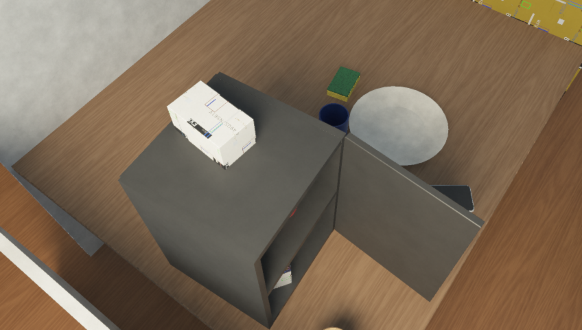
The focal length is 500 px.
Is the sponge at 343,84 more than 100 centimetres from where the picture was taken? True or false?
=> true
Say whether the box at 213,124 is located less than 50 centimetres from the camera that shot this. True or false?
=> false
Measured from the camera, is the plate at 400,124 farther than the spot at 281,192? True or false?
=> true
